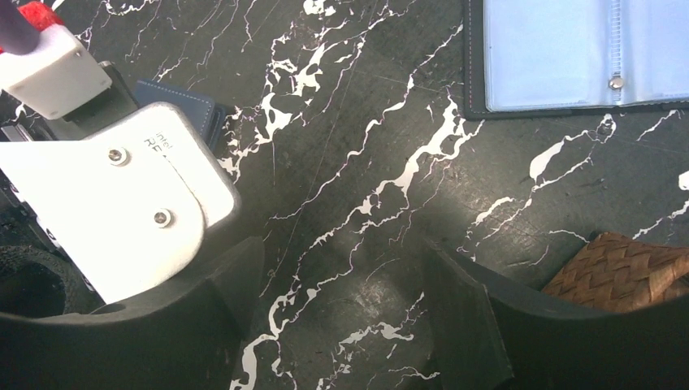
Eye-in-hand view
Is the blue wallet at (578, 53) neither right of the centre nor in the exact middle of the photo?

No.

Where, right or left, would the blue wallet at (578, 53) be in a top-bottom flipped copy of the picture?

Right.

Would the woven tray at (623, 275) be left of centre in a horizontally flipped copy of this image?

Yes.

